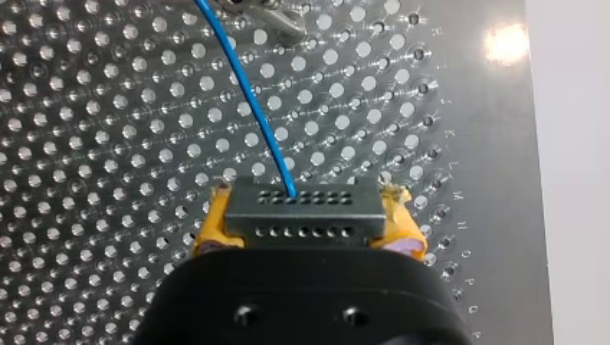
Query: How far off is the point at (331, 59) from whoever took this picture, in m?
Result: It's roughly 0.262 metres from the lens.
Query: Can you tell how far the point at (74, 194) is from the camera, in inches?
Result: The point at (74, 194) sits about 12.1 inches away.
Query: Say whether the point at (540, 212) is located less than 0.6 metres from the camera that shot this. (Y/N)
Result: Y.
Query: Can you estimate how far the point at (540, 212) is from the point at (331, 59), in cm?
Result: Just about 16.2 centimetres.
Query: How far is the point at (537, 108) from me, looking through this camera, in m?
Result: 0.265 metres, roughly.
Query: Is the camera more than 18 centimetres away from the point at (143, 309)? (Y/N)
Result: Y.
